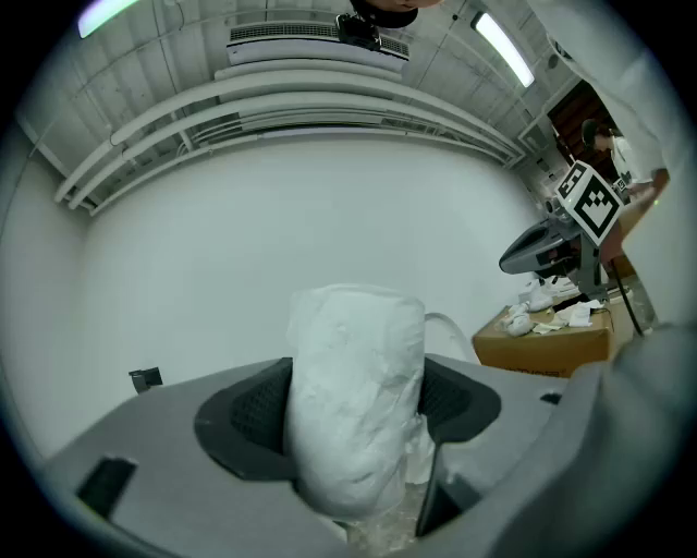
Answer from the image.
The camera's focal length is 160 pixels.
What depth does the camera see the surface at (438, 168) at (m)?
1.420 m
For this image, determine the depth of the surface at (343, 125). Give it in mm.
1179 mm
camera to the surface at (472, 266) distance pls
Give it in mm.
1106 mm
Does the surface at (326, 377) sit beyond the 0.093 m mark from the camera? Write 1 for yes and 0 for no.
0
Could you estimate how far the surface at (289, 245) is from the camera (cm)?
84.6 cm
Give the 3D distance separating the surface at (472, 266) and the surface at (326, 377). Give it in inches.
55.7 in
